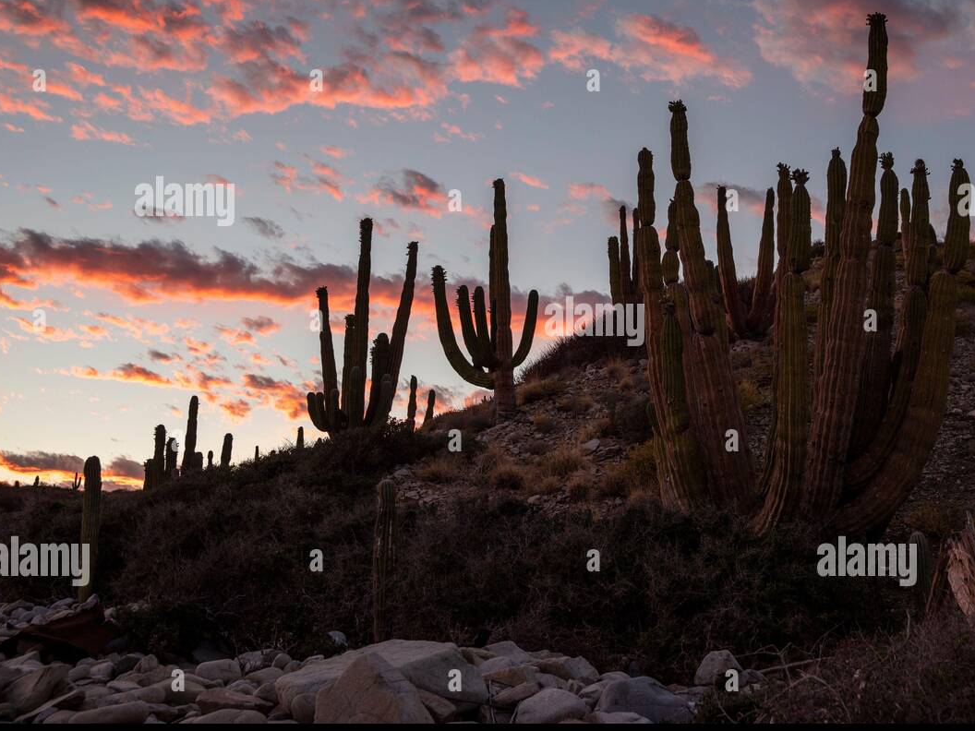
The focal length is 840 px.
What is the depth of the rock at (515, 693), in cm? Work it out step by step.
Edges: (491, 704), (539, 686)
Actual span ≈ 36.0 cm
Span in the image = √((539 − 491)² + (704 − 686)²) = 51 px
Depth = focal length × actual span ÷ span in the image = 840 × 36.0 ÷ 51 = 592.9 cm
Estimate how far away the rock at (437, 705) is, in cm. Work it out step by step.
Edges: (423, 689), (446, 722)
Actual span ≈ 25.9 cm
Span in the image = √((446 − 423)² + (722 − 689)²) = 40 px
Depth = focal length × actual span ÷ span in the image = 840 × 25.9 ÷ 40 = 543.9 cm
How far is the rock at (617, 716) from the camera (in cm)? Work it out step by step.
Edges: (593, 719), (650, 720)
Actual span ≈ 36.1 cm
Span in the image = √((650 − 593)² + (720 − 719)²) = 57 px
Depth = focal length × actual span ÷ span in the image = 840 × 36.1 ÷ 57 = 532.0 cm
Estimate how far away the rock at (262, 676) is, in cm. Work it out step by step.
Edges: (247, 680), (283, 672)
Actual span ≈ 31.5 cm
Span in the image = √((283 − 247)² + (680 − 672)²) = 37 px
Depth = focal length × actual span ÷ span in the image = 840 × 31.5 ÷ 37 = 715.1 cm
